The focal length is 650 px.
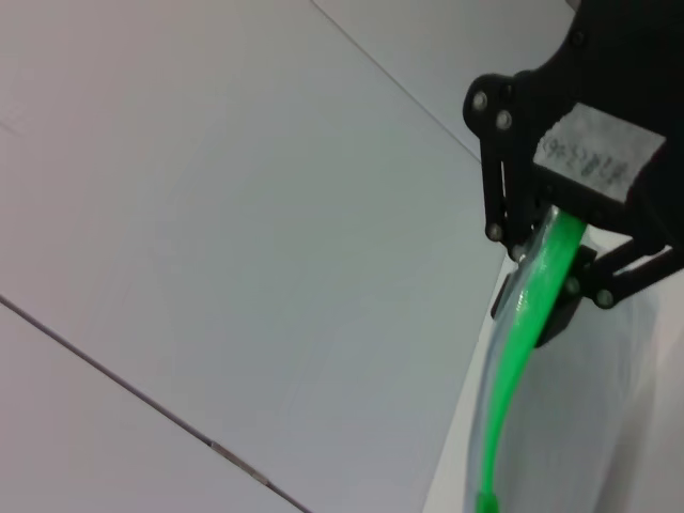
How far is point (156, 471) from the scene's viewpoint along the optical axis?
377 millimetres

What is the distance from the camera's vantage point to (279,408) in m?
0.429

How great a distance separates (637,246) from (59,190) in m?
0.348

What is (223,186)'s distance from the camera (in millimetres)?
435

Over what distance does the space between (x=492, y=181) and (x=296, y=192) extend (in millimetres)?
359

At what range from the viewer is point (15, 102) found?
375 mm

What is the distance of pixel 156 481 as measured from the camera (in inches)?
14.79

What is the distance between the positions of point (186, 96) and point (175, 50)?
1.24 inches

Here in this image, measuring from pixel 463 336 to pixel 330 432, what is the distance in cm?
15.1

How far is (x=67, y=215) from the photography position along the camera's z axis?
14.85 inches

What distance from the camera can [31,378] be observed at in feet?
1.151

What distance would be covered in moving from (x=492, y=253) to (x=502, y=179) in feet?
1.537

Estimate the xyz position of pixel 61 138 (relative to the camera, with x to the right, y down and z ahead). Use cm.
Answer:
(-16.0, -7.1, 38.5)

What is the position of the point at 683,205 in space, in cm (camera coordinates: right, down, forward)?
(4.8, -0.7, 9.1)

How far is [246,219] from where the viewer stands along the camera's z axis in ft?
1.443

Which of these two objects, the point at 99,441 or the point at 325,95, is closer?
the point at 99,441

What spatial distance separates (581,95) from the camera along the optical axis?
0.321ft

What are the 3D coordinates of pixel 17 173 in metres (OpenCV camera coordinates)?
(-0.177, -0.048, 0.368)

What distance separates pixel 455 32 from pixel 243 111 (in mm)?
235

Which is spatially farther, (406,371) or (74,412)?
(406,371)
